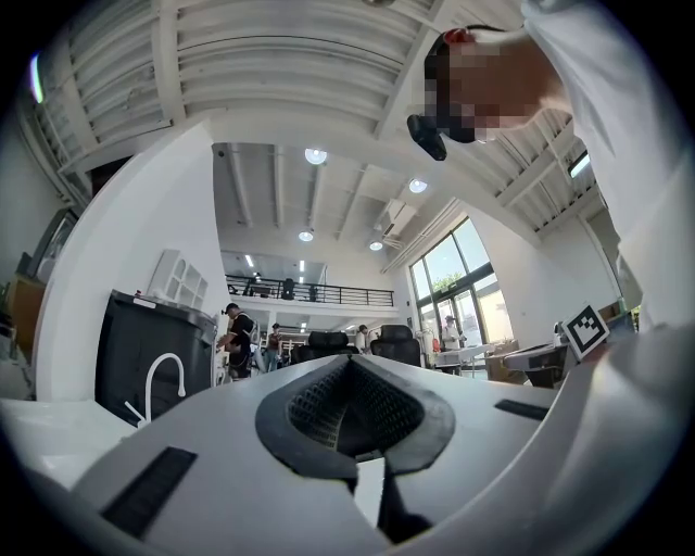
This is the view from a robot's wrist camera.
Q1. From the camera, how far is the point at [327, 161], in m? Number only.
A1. 4.48

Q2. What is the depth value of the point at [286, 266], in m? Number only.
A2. 7.01

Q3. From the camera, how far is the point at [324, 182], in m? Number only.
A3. 5.22

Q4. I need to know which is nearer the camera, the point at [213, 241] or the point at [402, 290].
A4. point at [213, 241]

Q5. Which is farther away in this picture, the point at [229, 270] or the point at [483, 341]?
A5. point at [229, 270]

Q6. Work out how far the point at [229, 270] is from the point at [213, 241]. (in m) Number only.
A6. 4.30

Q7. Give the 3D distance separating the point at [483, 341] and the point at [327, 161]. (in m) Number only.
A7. 7.00

